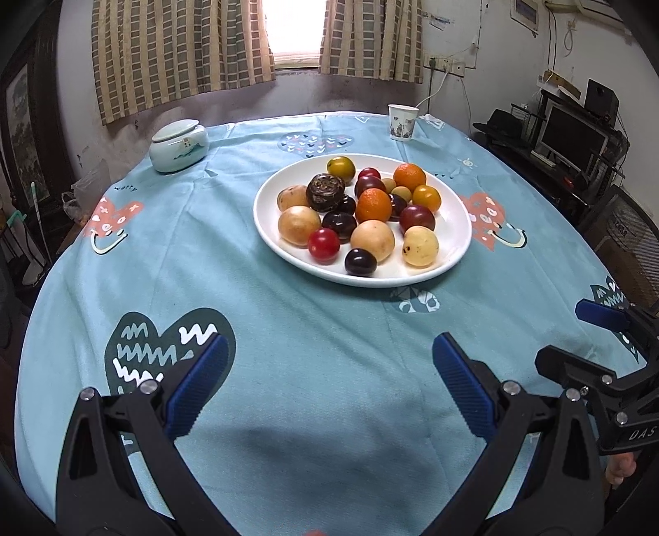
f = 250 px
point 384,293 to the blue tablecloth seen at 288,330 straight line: 9.4 cm
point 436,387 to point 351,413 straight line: 6.9 cm
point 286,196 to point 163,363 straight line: 21.4 cm
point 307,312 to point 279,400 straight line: 7.9 cm
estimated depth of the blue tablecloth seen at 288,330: 20.1 cm
